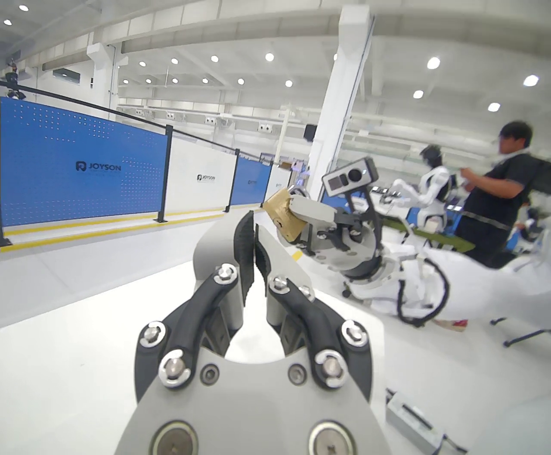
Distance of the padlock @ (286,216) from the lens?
Looks like 25.9 centimetres.
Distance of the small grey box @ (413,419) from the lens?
Looks like 85.3 centimetres.
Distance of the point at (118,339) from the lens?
Looks like 36.0 centimetres.
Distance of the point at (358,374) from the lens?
Looks like 7.2 centimetres.
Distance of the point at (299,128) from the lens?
Looks like 650.1 centimetres.
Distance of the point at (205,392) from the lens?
Looks like 6.4 centimetres.
